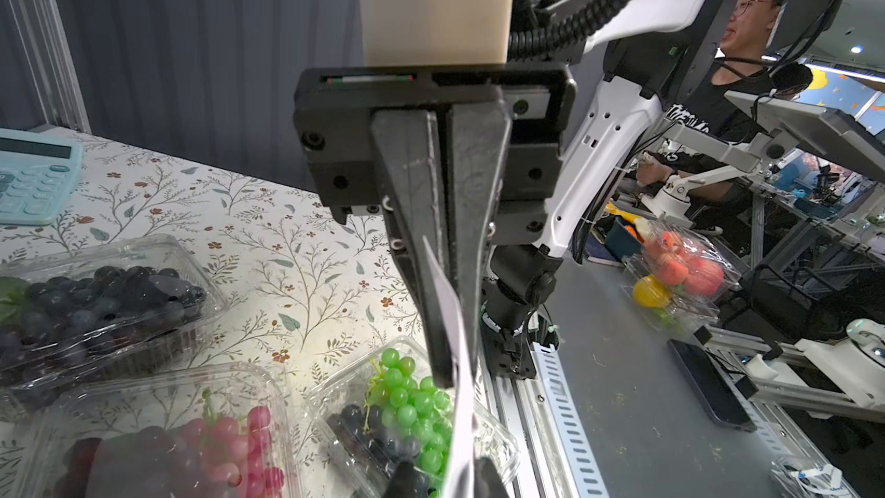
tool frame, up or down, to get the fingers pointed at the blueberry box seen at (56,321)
Move down.
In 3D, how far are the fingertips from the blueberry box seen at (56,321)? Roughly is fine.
Looks like 37 cm.
